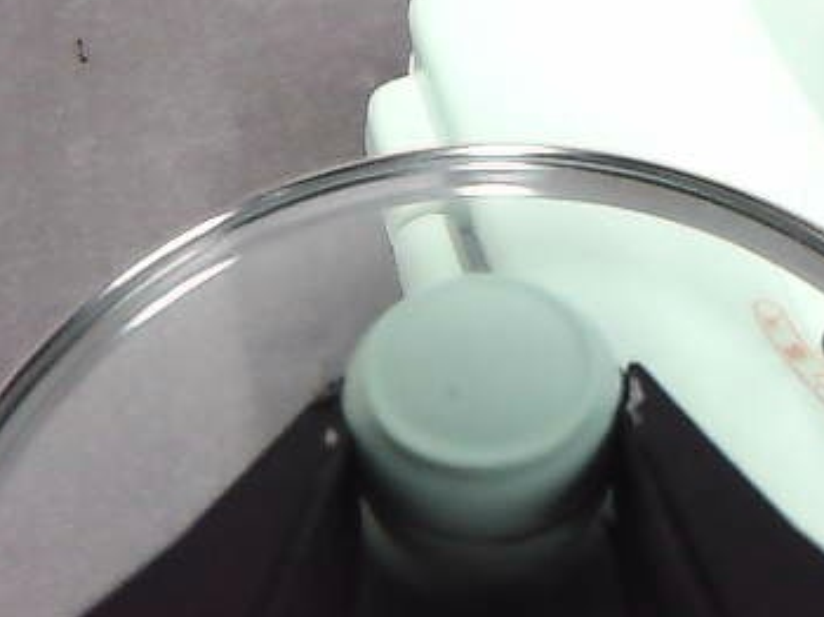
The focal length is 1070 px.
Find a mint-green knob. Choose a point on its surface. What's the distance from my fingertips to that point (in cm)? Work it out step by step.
Where the fingertips would meet: at (485, 368), depth ≈ 13.3 cm
Mint-green knob: at (481, 392), depth ≈ 11.0 cm
Forward = object depth - fingertip depth = 11.0 - 13.3 = -2.3 cm
Right of the fingertips ≈ 0.0 cm
Down from the fingertips ≈ -0.2 cm
Straight-line distance = √(forward² + right² + down²) = √((-2.3)² + 0.0² + (-0.2)²) = 2.3 cm
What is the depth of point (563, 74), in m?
0.328
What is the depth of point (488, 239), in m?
0.199
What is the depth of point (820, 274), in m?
0.183
